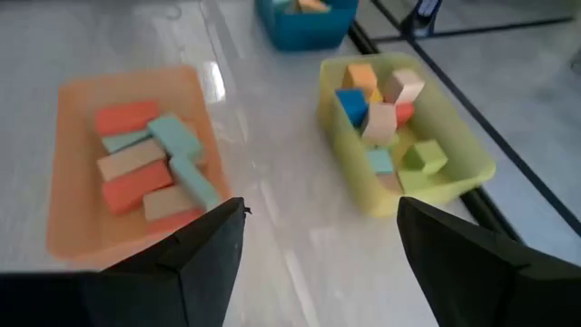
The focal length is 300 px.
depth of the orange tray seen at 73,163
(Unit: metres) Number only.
0.254
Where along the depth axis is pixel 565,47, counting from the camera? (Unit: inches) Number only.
90.2
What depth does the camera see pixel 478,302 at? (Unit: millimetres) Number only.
67
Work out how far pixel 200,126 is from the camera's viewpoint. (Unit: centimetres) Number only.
32.4
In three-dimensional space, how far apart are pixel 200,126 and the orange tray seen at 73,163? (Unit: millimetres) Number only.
121
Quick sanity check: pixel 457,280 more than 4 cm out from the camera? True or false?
True.
